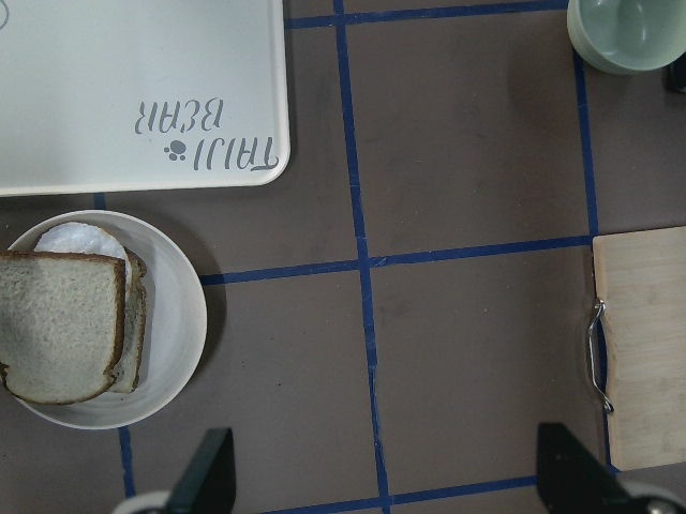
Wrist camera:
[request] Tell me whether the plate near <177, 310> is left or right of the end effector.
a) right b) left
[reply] b)
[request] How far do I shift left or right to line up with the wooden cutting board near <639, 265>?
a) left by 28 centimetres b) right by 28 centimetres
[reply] b)
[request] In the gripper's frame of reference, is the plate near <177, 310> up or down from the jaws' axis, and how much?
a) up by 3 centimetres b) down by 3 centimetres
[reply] b)
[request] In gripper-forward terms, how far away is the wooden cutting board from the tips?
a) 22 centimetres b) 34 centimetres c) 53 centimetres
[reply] b)
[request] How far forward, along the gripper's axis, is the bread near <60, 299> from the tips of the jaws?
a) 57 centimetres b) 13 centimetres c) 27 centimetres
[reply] c)
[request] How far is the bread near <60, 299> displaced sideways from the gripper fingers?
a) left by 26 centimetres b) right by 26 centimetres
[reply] a)
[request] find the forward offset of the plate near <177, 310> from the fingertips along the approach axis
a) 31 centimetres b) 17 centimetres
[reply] a)
